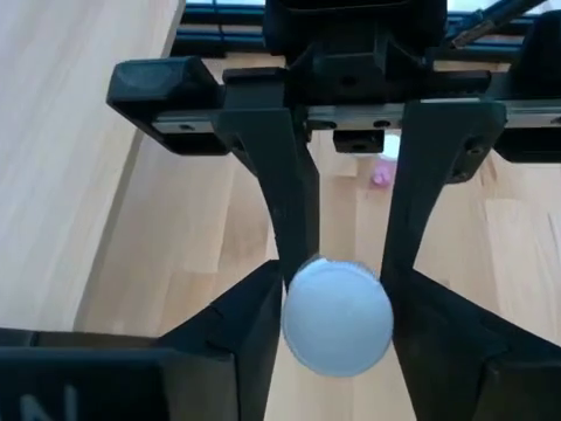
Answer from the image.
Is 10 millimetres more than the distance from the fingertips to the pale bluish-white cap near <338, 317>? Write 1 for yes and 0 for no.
0
